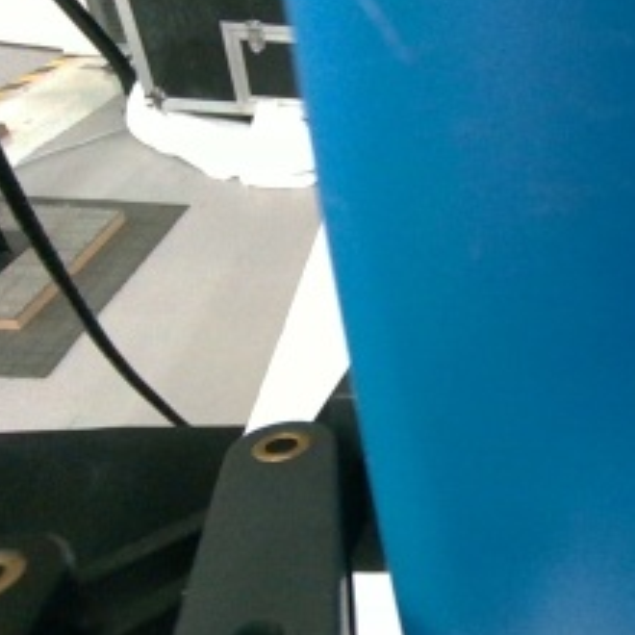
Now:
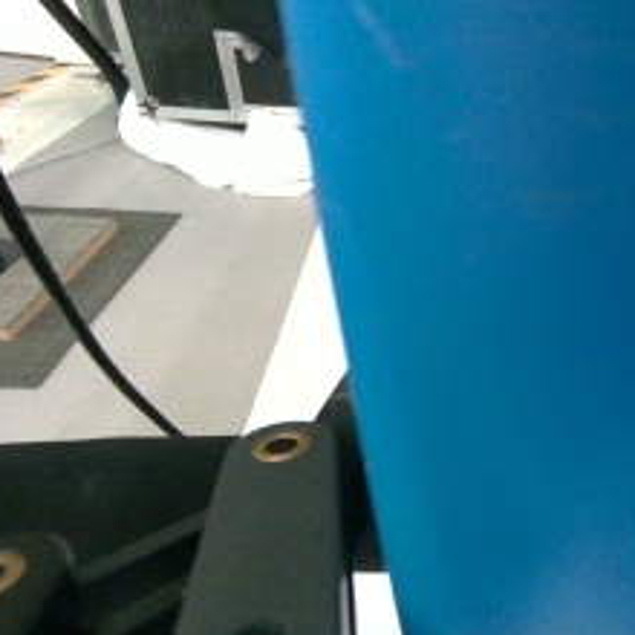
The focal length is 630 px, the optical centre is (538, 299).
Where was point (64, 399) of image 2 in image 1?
[73, 389]
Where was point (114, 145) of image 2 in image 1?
[121, 137]
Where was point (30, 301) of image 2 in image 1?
[38, 292]
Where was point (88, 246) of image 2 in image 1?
[95, 237]
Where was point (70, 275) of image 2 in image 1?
[78, 266]
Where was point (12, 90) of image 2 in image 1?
[20, 82]
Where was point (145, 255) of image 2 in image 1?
[152, 246]
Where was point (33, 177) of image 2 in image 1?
[40, 168]
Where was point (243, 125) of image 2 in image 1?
[250, 117]
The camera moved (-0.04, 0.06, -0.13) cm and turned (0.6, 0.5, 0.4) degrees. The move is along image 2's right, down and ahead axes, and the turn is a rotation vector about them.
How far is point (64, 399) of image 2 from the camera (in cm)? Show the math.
Same point in image 1: (73, 389)
Lens distortion: small
With the camera's turn undone = (73, 389) rotated by (-0.6, -0.5, -0.4) degrees = (64, 400)
Disparity in y = 400 - 399 = 1 px, too small to triangulate
Estimated depth: about 117.5 cm
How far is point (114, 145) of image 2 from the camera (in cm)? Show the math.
Same point in image 1: (121, 137)
Lens distortion: small
With the camera's turn undone = (121, 137) rotated by (-0.6, -0.5, -0.4) degrees = (113, 146)
Disparity in x = 113 - 114 = -1 px, too small to triangulate
Estimated depth: about 205.4 cm
